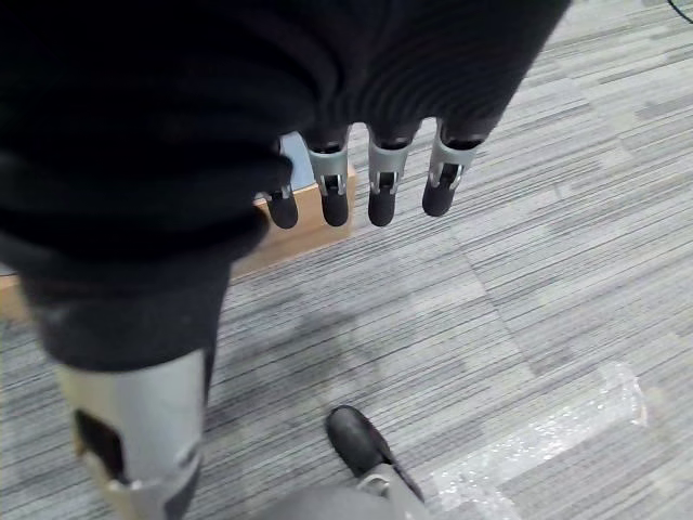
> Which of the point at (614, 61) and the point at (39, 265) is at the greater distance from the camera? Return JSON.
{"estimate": "point at (614, 61)"}
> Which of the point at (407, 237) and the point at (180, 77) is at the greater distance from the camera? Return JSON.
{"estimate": "point at (407, 237)"}
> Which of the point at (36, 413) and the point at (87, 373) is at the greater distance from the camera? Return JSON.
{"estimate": "point at (36, 413)"}
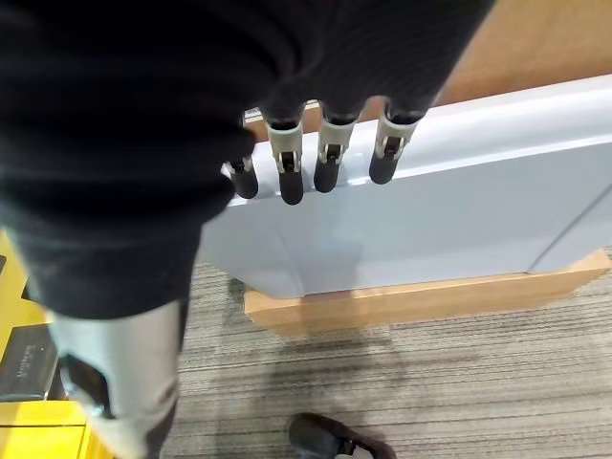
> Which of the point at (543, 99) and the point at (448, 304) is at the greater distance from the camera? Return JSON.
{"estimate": "point at (448, 304)"}
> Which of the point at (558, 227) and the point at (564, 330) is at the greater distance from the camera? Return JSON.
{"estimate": "point at (564, 330)"}
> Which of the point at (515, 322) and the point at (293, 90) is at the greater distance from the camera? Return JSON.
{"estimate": "point at (515, 322)"}
